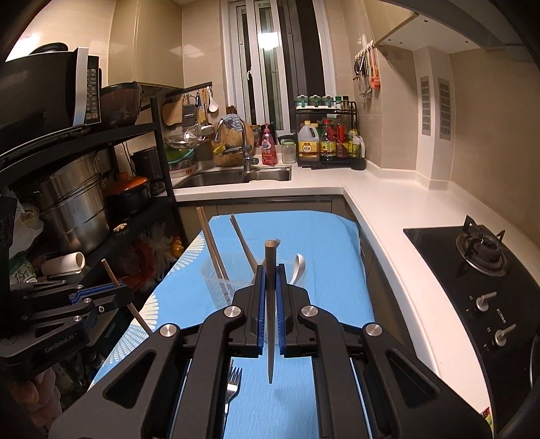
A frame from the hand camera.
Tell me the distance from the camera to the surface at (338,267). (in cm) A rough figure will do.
48
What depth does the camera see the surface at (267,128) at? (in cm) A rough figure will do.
123
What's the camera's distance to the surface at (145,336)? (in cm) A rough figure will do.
32
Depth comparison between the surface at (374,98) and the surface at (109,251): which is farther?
surface at (374,98)
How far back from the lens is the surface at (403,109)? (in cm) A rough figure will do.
72
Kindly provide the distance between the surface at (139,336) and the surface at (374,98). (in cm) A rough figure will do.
126
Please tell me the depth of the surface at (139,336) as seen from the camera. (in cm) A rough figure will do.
32
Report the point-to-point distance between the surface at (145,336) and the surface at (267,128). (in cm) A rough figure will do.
125
